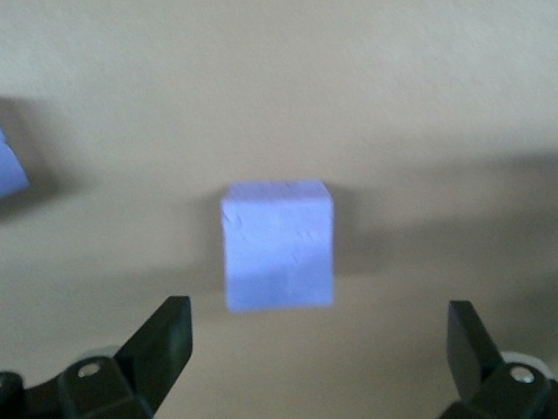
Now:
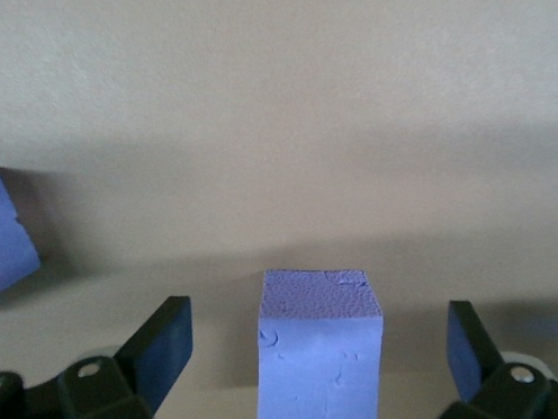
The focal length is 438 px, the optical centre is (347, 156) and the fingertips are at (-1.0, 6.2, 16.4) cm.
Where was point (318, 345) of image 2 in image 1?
[277, 227]
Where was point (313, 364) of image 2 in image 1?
[273, 244]
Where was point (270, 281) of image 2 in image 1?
[236, 188]
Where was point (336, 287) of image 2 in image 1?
[294, 188]
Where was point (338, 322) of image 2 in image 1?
[293, 207]
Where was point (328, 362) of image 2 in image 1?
[286, 242]
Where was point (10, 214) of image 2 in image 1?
out of view
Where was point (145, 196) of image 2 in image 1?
[122, 118]
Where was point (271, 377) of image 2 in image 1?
[237, 257]
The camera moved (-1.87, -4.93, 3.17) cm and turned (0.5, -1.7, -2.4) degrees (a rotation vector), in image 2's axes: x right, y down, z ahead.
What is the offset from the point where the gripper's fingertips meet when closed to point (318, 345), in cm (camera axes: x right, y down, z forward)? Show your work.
In image 1: (277, 227)
Lens distortion: small
With the camera's turn undone = (277, 227) rotated by (-0.5, 1.7, 2.4) degrees = (287, 228)
Disparity in y = 228 − 345 = -117 px
Pixels from centre = 228 − 156 = 72 px
Depth = (focal length × move down − pixels from centre × move ahead) / disparity = (438 × (-4.93) − 72 × 3.17) / (-117) = (-2159.34 − 228.24) / (-117) = -2387.58 / (-117) = 20.4 cm
Right of the camera = (x − centre x) × depth / focal length = (318 − 347) × 20.4 / 438 = -1.4 cm
Down from the camera = (y − centre y) × depth / focal length = (345 − 156) × 20.4 / 438 = 8.8 cm
Offset = (right, down, depth) − fingertips = (-1.4, 8.8, 20.4) − (-1.0, 6.2, 16.4) = (-0.4, 2.6, 4.0) cm
Between the fingers? no
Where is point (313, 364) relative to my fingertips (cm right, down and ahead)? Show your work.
In image 1: (273, 244)
Lens distortion: small
With the camera's turn undone = (273, 244) rotated by (-0.5, 1.7, 2.4) degrees = (283, 245)
Disparity in y = 245 − 364 = -119 px
Pixels from centre = 245 − 156 = 89 px
Depth = (focal length × move down − pixels from centre × move ahead) / disparity = (438 × (-4.93) − 89 × 3.17) / (-119) = (-2159.34 − 282.13) / (-119) = -2441.47 / (-119) = 20.5 cm
Right of the camera = (x − centre x) × depth / focal length = (313 − 347) × 20.5 / 438 = -1.6 cm
Down from the camera = (y − centre y) × depth / focal length = (364 − 156) × 20.5 / 438 = 9.7 cm
Offset = (right, down, depth) − fingertips = (-1.6, 9.7, 20.5) − (-1.0, 6.2, 16.4) = (-0.6, 3.5, 4.1) cm
Between the fingers? no
